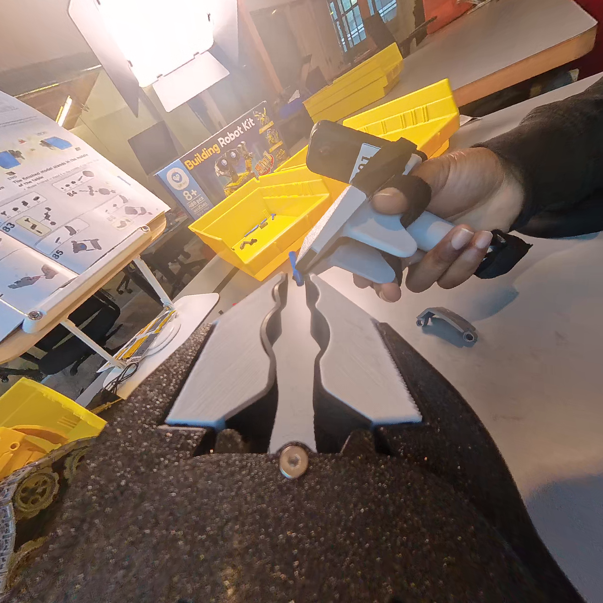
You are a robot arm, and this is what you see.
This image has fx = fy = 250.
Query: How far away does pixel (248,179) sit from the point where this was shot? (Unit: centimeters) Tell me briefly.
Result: It's 65.9 cm away.
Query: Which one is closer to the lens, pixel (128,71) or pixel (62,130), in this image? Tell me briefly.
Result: Should be pixel (62,130).
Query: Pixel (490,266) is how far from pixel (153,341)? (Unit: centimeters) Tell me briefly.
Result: Roughly 50.4 cm.
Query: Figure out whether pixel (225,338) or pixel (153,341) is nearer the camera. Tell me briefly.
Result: Pixel (225,338) is the nearer one.
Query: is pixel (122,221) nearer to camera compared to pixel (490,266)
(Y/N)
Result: N.
